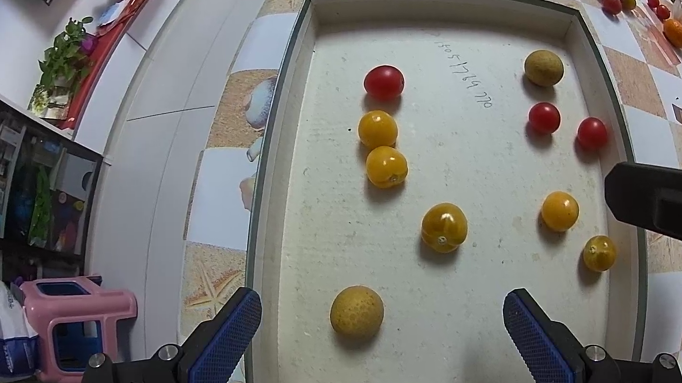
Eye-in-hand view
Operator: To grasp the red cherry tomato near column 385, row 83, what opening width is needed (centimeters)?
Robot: Something like 2.4 cm.
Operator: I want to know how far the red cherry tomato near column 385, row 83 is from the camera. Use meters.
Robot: Roughly 0.160 m from the viewpoint.
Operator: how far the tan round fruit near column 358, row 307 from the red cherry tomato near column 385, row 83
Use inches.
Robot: 4.8 in or so.
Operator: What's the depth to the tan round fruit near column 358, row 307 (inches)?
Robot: 5.0 in, roughly.
